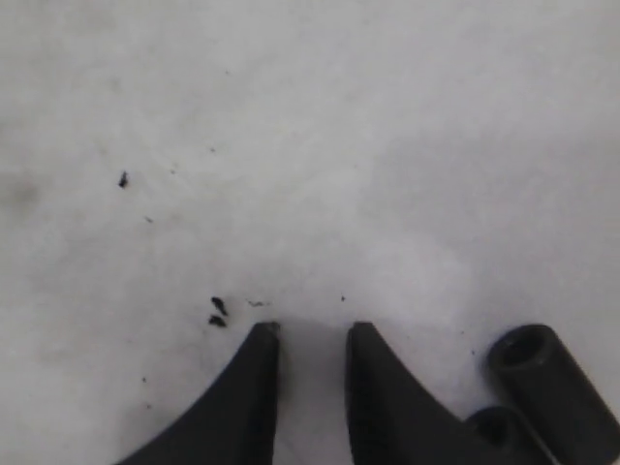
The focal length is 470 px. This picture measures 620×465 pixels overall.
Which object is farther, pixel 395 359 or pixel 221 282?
pixel 221 282

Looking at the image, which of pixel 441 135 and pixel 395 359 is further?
pixel 441 135

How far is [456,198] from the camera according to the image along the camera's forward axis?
0.12 metres

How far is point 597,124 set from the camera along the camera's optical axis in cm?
12.2

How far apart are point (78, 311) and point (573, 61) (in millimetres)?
138

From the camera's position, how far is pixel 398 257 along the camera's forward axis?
0.12 meters

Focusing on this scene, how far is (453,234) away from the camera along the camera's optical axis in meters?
0.12

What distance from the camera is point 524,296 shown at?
12.7 cm

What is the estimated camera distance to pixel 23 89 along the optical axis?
0.357ft

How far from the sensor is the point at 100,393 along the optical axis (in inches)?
4.91

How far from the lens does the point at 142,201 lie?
115mm

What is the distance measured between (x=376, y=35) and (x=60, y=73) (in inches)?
2.89

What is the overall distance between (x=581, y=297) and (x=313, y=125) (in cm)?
8.6

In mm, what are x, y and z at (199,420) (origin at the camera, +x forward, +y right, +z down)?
(80, -20, 35)

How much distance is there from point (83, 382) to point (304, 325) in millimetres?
59

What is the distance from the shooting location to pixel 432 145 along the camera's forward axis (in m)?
0.12

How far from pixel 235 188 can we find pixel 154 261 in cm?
2.8

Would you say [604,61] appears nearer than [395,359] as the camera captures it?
No

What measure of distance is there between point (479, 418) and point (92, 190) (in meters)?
0.11

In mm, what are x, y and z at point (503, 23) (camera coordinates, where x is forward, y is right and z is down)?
(116, 45, -45)

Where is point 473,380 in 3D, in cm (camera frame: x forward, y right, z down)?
(12.8, 4.2, 4.5)
